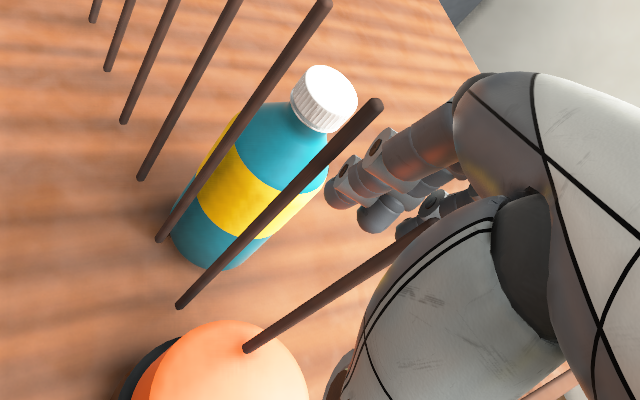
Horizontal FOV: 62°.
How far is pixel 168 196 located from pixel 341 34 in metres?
0.336

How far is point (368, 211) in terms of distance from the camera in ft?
0.733

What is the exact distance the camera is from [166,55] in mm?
481

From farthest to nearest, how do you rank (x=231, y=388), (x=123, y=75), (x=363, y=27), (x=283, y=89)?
(x=363, y=27) → (x=283, y=89) → (x=123, y=75) → (x=231, y=388)

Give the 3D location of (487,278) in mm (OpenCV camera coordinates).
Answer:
(26, 12, 82)

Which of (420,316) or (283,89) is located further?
(283,89)

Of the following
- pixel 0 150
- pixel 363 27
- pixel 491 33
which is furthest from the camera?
pixel 491 33

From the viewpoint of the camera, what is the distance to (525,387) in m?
0.089

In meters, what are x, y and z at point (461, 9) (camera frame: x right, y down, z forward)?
(0.459, -0.617, 1.726)

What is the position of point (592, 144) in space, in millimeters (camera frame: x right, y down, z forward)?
(42, -8, 81)

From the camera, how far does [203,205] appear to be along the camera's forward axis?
34.6cm

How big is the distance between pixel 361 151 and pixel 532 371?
1.572 ft

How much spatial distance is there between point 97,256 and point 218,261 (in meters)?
0.106

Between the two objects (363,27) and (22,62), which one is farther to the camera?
(363,27)

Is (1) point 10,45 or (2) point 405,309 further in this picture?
(1) point 10,45

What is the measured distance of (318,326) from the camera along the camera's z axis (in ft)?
1.400

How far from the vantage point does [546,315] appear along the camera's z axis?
80 mm

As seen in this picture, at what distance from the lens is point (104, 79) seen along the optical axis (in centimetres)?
43.3

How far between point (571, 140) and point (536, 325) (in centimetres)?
3.0

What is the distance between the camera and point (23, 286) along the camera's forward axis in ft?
1.079

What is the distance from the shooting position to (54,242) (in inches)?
13.82

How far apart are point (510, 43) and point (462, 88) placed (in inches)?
71.17
